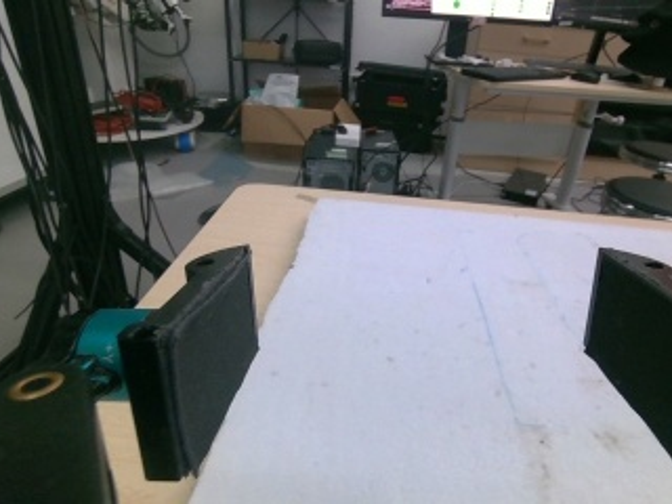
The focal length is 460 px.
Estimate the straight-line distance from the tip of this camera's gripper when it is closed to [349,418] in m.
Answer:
0.12

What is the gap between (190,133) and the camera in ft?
8.61

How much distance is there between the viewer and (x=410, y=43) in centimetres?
284.4

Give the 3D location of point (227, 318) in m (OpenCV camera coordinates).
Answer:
(-0.020, 0.013, 0.089)

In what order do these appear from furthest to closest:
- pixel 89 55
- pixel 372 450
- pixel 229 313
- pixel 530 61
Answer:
pixel 89 55 > pixel 530 61 > pixel 372 450 > pixel 229 313

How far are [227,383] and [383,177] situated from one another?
1.66 meters

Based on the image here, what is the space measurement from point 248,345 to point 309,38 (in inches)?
122.99

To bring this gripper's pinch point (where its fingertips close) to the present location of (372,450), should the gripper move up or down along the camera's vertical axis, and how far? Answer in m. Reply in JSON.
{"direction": "down", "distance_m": 0.080}

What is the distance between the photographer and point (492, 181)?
2448 mm

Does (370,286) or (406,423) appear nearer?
(406,423)

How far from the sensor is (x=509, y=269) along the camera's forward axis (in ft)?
1.12

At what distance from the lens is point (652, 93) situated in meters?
1.39

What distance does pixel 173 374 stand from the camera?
0.07 meters

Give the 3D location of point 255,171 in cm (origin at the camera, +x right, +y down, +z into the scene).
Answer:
(-40.6, -41.3, 237.4)

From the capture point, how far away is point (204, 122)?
2893 millimetres

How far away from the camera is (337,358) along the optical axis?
0.25 m

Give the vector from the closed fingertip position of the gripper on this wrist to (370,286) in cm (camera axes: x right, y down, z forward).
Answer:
(0.4, 1.6, 20.2)

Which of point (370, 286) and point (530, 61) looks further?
point (530, 61)

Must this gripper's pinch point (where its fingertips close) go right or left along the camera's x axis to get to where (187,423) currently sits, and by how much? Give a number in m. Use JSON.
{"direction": "left", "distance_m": 0.043}

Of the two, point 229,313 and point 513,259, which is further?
point 513,259

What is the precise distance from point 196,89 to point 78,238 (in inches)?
84.94

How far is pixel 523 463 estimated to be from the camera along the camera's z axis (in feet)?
0.63

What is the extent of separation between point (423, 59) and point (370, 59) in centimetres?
33.8

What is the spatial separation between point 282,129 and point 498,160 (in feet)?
4.06

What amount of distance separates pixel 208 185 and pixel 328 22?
56.87 inches

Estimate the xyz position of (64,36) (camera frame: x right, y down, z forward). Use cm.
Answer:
(-52.6, -42.0, 93.4)

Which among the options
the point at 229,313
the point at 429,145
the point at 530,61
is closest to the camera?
the point at 229,313
